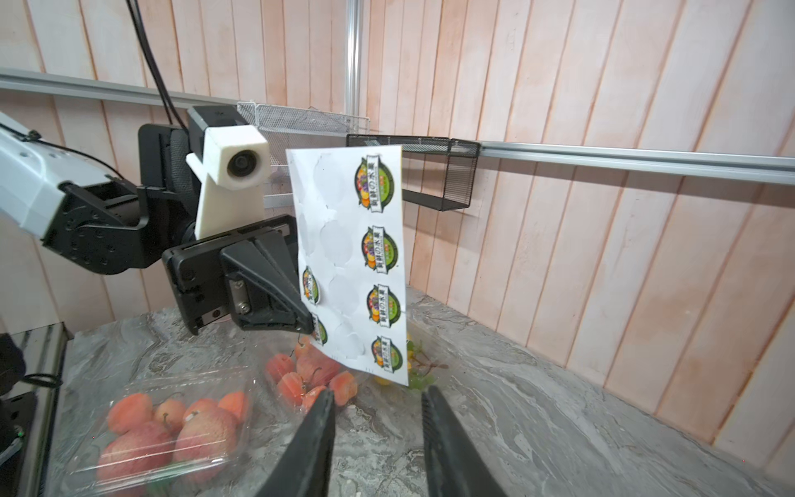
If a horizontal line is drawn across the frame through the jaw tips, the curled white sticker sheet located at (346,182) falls above it.
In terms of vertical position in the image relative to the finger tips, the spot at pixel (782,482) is further down.
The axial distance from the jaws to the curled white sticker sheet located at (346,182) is 0.071 meters.
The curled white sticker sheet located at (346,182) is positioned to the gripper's left.
